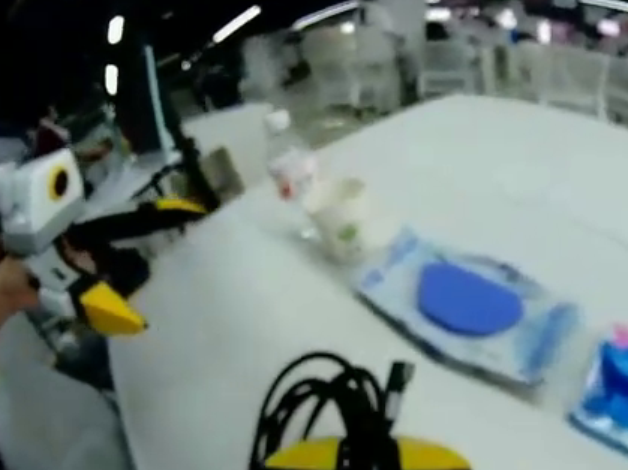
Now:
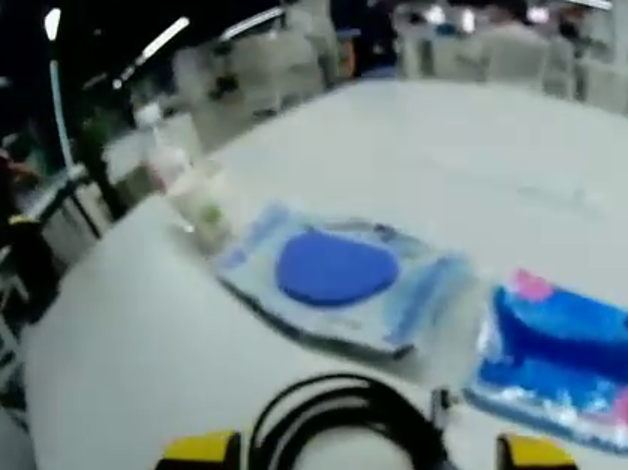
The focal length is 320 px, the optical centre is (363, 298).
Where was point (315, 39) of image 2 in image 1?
[393, 37]
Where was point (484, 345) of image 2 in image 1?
[591, 384]
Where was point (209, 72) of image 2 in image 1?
[279, 60]
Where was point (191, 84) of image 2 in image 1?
[261, 71]
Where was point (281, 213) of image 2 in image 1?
[412, 238]
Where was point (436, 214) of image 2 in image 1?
[548, 258]
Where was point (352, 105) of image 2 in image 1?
[450, 121]
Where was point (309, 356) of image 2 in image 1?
[453, 379]
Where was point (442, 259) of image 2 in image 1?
[559, 305]
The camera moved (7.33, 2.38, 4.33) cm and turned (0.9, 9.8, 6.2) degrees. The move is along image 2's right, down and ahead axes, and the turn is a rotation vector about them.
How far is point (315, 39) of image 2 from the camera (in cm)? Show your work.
Same point in image 1: (393, 37)
Lens distortion: too large to triangulate
Depth by eye ≈ 238.4 cm
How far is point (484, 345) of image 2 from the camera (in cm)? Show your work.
Same point in image 1: (591, 384)
Lens distortion: too large to triangulate
Depth by eye ≈ 16.9 cm
